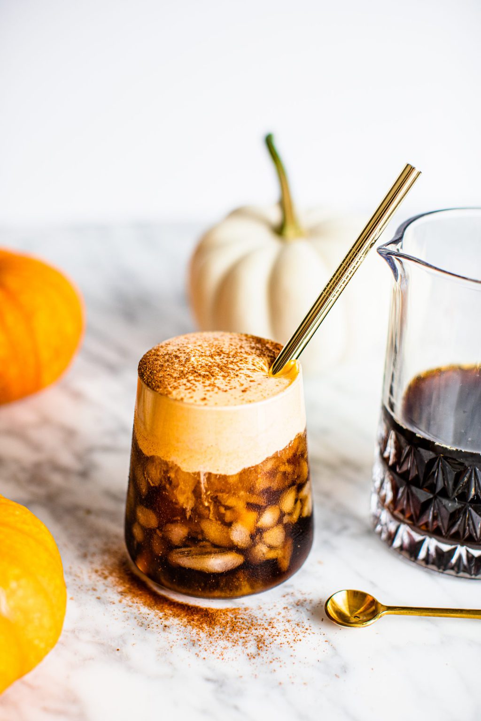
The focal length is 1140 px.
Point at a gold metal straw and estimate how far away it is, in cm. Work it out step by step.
Position in the image: (346, 270)
Opposite edges: (274, 375), (414, 169)
Size in the image = sqrt((414 - 274)^2 + (375 - 169)^2) = 249 px
Physical size ≈ 10.4 cm
Depth = focal length * physical size / size in the image = 1140 * 10.4 / 249 = 47.6 cm
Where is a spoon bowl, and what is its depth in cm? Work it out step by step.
Position in the image: (353, 608)
Opposite edges: (325, 606), (385, 610)
Size in the image = sqrt((385 - 325)^2 + (610 - 606)^2) = 60 px
Physical size ≈ 2.6 cm
Depth = focal length * physical size / size in the image = 1140 * 2.6 / 60 = 49.4 cm
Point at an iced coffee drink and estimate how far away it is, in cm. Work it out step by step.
Position in the image: (218, 469)
Opposite edges: (214, 332), (221, 596)
Size in the image = sqrt((221 - 214)^2 + (596 - 332)^2) = 264 px
Physical size ≈ 11.1 cm
Depth = focal length * physical size / size in the image = 1140 * 11.1 / 264 = 47.9 cm
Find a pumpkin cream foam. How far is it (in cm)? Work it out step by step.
Position in the image: (216, 402)
Opposite edges: (137, 400), (303, 404)
Size in the image = sqrt((303 - 137)^2 + (404 - 400)^2) = 166 px
Physical size ≈ 6.9 cm
Depth = focal length * physical size / size in the image = 1140 * 6.9 / 166 = 47.4 cm
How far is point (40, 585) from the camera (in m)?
0.448
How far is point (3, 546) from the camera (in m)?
0.446
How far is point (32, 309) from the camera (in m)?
0.617
